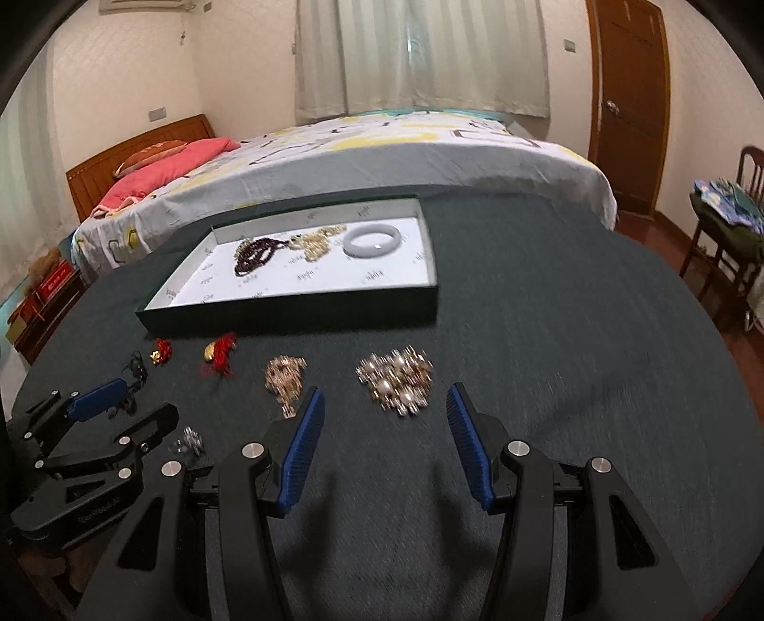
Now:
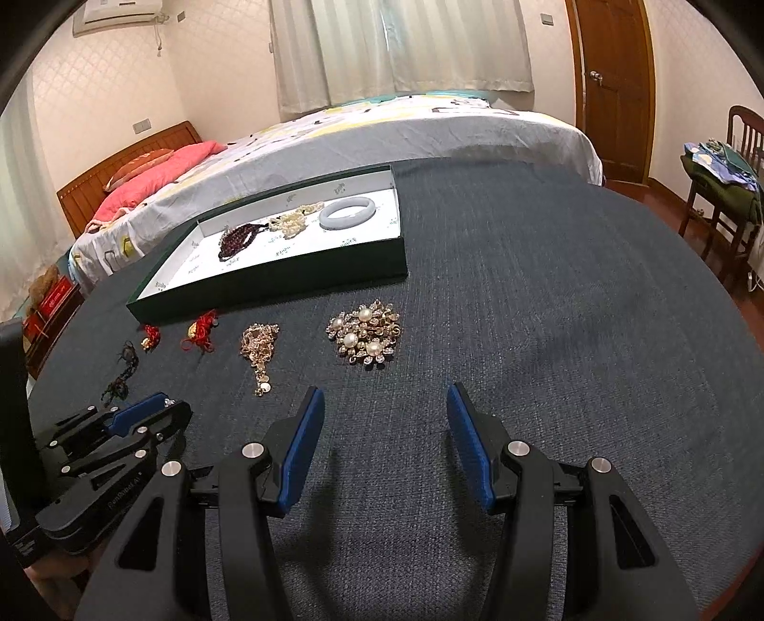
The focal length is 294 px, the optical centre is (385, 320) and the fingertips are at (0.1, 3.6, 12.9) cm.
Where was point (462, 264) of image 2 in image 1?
[489, 310]
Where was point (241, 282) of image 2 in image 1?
[264, 308]
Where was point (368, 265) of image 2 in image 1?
[398, 306]
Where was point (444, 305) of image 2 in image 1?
[472, 356]
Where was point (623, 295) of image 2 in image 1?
[635, 352]
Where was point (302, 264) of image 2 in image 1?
[330, 298]
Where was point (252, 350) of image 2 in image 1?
[279, 385]
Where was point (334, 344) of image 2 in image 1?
[365, 388]
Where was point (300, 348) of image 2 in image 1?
[329, 387]
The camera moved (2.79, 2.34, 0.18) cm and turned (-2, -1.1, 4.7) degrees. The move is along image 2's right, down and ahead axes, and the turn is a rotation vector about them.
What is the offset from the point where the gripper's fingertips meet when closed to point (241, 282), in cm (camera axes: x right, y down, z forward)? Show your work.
In image 1: (264, 308)
Lens distortion: too large to triangulate
Depth ~ 23.1 cm
Right of the camera ~ -12.5 cm
Down from the camera ~ -3.3 cm
From the fingertips = (right, down, depth) - fingertips = (-12.5, -3.3, 23.1) - (0.1, 3.6, 12.9) = (-12.6, -6.9, 10.2) cm
Between the fingers? no
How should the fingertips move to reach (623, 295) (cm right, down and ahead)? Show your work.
In image 1: (635, 352)
Lens distortion: too large to triangulate
Depth ~ 17.4 cm
Right of the camera ~ 18.7 cm
Down from the camera ~ -1.9 cm
From the fingertips = (right, down, depth) - fingertips = (18.7, -1.9, 17.4) - (0.1, 3.6, 12.9) = (18.6, -5.5, 4.5) cm
Between the fingers? no
